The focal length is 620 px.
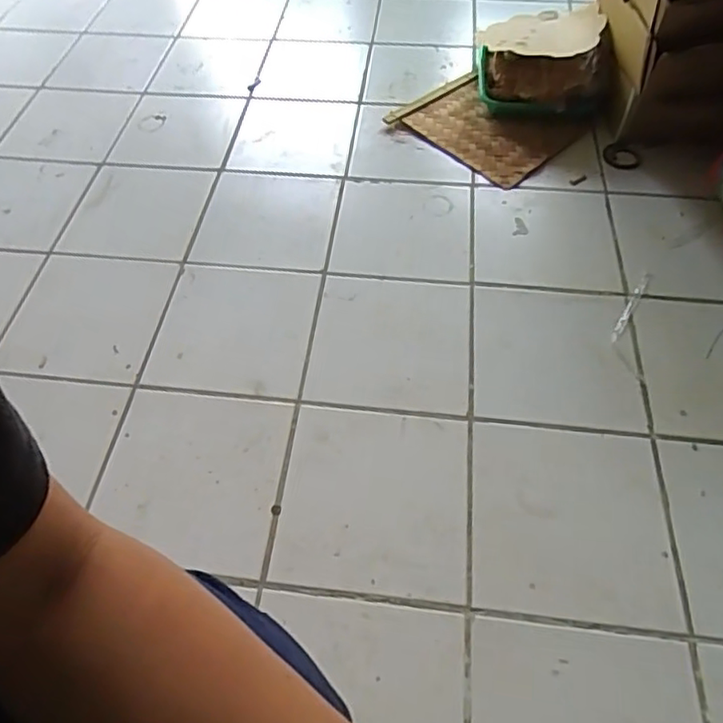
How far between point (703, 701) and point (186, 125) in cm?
112.0

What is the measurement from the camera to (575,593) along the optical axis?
664mm

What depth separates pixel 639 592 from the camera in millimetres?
664

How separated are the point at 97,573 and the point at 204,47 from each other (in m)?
1.28

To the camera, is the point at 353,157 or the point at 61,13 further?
the point at 61,13

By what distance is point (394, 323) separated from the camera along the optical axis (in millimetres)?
859

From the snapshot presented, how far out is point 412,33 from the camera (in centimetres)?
133.0

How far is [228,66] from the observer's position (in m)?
1.23

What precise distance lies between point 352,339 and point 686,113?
0.68 metres

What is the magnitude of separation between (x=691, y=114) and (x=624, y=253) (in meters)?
0.29

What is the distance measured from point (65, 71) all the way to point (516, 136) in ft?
3.18

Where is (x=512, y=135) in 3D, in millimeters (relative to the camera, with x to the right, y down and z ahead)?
(270, -406, 1066)

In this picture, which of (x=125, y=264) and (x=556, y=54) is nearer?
(x=125, y=264)

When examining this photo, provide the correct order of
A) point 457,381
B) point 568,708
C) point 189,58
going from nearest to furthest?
point 568,708, point 457,381, point 189,58

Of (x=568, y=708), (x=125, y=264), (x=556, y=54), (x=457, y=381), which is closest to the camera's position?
(x=568, y=708)

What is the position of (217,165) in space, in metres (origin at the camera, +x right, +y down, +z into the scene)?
(-0.257, -0.352, 1.063)

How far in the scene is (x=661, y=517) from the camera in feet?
2.32

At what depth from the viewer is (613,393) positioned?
0.79 m

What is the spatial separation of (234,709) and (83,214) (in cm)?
94.1

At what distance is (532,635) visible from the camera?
0.65m

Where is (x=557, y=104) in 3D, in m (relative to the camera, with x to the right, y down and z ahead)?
(0.349, -0.460, 1.057)

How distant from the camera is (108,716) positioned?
0.28m

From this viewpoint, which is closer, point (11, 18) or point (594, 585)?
point (594, 585)
